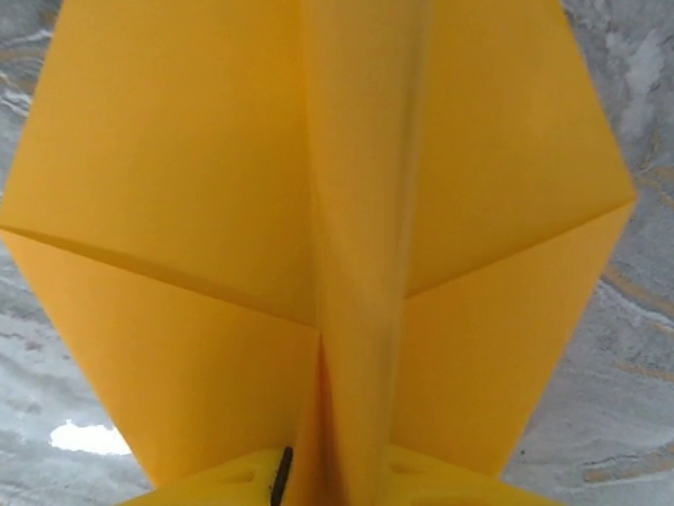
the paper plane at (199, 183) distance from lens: 8.1 centimetres
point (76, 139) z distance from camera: 8.1 centimetres
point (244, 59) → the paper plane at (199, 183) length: 2.1 centimetres
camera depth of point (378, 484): 7.2 centimetres
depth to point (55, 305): 8.1 centimetres
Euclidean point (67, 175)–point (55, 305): 2.1 centimetres
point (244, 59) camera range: 8.1 centimetres
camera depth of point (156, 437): 8.6 centimetres
